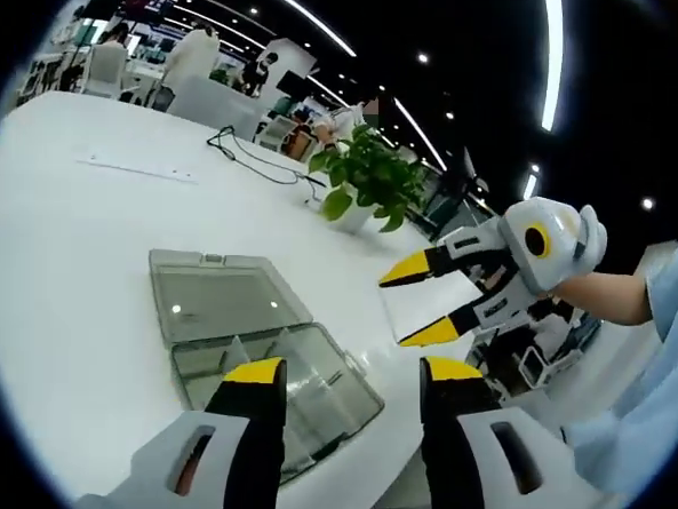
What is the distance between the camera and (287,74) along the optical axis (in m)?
2.797

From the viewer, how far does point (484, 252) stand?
18.8 centimetres

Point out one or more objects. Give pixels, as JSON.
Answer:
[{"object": "box", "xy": [293, 370]}]

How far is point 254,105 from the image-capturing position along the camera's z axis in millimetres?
960

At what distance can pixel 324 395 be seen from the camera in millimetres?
200

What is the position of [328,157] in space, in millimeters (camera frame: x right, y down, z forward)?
(-30, -265, 621)

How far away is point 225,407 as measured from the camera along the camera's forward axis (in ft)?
0.221

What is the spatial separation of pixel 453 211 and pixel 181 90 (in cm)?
206.5

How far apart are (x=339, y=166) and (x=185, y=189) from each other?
391mm

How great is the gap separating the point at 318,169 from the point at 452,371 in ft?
1.974

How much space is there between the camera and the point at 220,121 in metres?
0.876

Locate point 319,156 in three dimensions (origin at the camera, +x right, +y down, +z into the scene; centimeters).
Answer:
(-5.5, -26.6, 61.5)

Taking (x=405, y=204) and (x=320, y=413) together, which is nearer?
(x=320, y=413)

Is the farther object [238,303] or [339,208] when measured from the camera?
[339,208]

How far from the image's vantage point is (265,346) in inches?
8.30

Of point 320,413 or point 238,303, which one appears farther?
point 238,303

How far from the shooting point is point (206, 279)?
0.225m

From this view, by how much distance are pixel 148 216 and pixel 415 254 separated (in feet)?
1.127
